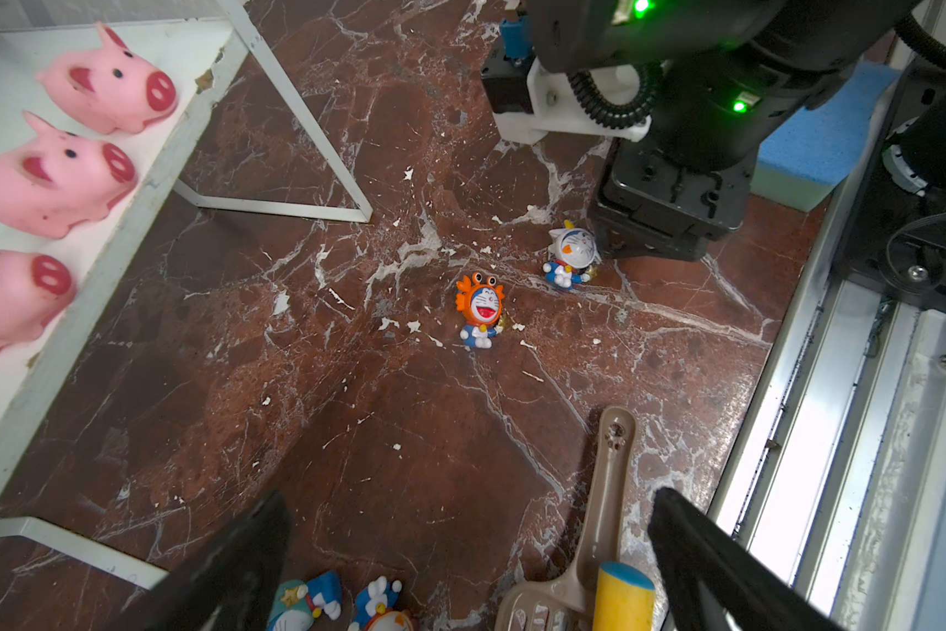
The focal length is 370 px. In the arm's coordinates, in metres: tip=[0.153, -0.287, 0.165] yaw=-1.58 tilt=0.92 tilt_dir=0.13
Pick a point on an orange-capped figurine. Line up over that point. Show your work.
Orange-capped figurine: at (480, 295)
Going straight down, the gripper lands at: (508, 497)
Error right in the image ≈ -0.011 m
Error up in the image ≈ 0.119 m
Image right, in the arm's axes = (cos(yaw), sin(yaw)) = (cos(-1.58), sin(-1.58)) = (-0.009, -1.000)
Image up, in the arm's axes = (-sin(yaw), cos(yaw)) = (1.000, -0.009)
Move = error right × image right + error up × image up = -0.011 × (-0.009, -1.000) + 0.119 × (1.000, -0.009) = (0.119, 0.010) m
Goal = tip + move = (0.153, -0.287) + (0.119, 0.010) = (0.272, -0.277) m
Distance to move = √(0.119² + 0.010²) = 0.119 m
Already lined up (within 0.02 m)? 0.119 ≥ 0.02, so no
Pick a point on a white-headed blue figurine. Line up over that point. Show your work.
White-headed blue figurine: at (572, 249)
Going straight down, the gripper lands at: (508, 497)
Error right in the image ≈ 0.059 m
Error up in the image ≈ 0.159 m
Image right, in the arm's axes = (cos(yaw), sin(yaw)) = (cos(-1.58), sin(-1.58)) = (-0.009, -1.000)
Image up, in the arm's axes = (-sin(yaw), cos(yaw)) = (1.000, -0.009)
Move = error right × image right + error up × image up = 0.059 × (-0.009, -1.000) + 0.159 × (1.000, -0.009) = (0.158, -0.060) m
Goal = tip + move = (0.153, -0.287) + (0.158, -0.060) = (0.311, -0.347) m
Distance to move = √(0.158² + (-0.060)²) = 0.169 m
Already lined up (within 0.02 m)? 0.169 ≥ 0.02, so no
